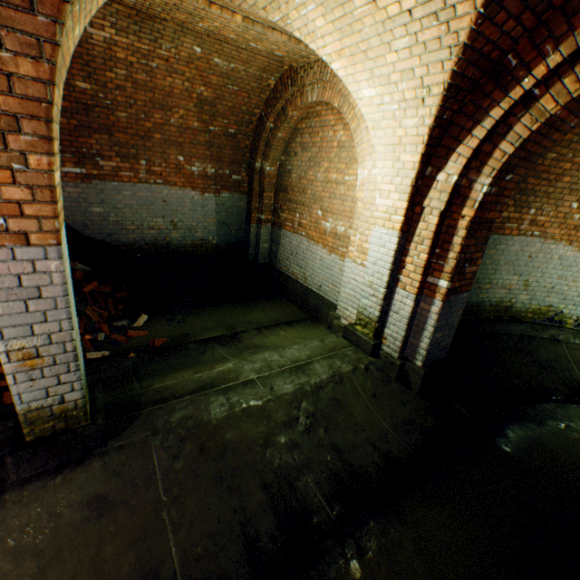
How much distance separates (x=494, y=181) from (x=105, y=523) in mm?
4799

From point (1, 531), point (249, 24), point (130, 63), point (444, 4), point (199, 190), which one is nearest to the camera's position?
point (1, 531)

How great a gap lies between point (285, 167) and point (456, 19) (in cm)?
476

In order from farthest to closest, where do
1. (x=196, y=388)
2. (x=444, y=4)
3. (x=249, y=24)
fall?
(x=249, y=24) > (x=196, y=388) > (x=444, y=4)

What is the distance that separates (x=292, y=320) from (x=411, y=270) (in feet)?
9.88

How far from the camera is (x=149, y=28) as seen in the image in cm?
444

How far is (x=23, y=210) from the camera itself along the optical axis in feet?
5.77

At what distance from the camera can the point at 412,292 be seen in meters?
3.91

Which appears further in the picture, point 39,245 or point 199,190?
point 199,190

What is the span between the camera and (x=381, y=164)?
3836 mm

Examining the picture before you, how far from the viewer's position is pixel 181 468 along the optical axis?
2.63m

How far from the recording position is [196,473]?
8.66 ft

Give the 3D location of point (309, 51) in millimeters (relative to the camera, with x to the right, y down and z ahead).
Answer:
(310, -3805, 4621)

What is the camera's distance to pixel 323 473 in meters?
2.92

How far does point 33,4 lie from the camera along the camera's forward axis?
4.53 feet

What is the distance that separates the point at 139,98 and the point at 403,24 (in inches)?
193

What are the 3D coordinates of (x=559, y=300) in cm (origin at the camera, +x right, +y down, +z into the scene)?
(523, 20, 563)

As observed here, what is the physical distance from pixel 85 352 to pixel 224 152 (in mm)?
5153

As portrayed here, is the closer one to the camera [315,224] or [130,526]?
[130,526]

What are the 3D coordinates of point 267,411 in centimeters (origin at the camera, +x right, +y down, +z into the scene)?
(-25, 136, 325)

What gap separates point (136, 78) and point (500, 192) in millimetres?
6088

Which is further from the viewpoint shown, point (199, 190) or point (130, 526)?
point (199, 190)

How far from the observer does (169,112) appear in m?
5.86
